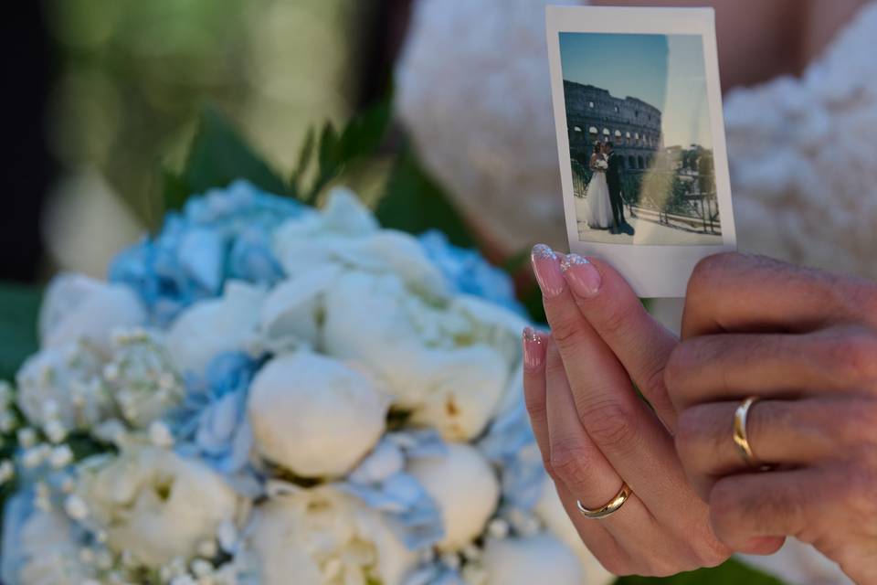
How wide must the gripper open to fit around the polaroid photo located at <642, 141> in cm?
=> 5.1cm.
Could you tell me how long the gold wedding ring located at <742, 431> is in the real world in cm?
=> 1.7cm.
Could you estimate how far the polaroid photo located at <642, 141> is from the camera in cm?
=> 47.7cm.
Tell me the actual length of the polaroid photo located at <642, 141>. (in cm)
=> 9.0cm.
